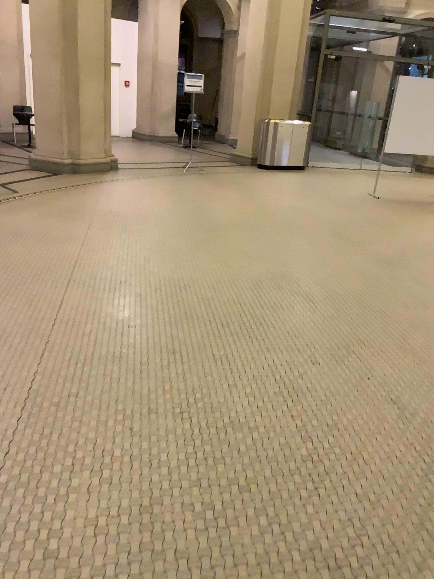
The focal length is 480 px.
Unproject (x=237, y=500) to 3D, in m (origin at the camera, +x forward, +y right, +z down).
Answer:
(1.87, 0.08, 0.84)

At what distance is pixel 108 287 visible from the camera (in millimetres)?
3723

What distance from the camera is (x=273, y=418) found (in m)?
2.37

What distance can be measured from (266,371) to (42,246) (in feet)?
8.83

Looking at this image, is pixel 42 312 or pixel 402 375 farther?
pixel 42 312

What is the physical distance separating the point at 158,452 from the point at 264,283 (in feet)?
7.33

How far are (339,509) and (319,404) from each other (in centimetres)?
68

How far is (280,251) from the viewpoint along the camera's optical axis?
4891 mm

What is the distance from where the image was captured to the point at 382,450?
221 cm

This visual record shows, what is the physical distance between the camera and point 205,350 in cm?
295

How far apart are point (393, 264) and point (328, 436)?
116 inches

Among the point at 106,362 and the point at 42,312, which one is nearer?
the point at 106,362

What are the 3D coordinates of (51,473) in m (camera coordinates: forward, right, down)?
(1.92, -0.66, 0.76)

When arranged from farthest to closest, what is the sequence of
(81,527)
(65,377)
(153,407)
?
(65,377) > (153,407) > (81,527)

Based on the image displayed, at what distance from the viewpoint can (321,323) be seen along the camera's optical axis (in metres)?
3.43

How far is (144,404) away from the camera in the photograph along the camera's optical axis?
93.9 inches

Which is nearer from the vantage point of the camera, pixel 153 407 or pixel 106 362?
pixel 153 407

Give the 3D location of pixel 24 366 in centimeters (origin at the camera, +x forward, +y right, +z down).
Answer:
(262, -104, 45)

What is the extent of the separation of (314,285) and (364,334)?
89 centimetres

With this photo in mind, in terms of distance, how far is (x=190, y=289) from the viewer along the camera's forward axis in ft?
12.5

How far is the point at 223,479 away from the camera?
1.96 meters

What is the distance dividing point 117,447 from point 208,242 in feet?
10.3

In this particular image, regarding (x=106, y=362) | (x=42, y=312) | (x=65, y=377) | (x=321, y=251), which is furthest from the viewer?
(x=321, y=251)
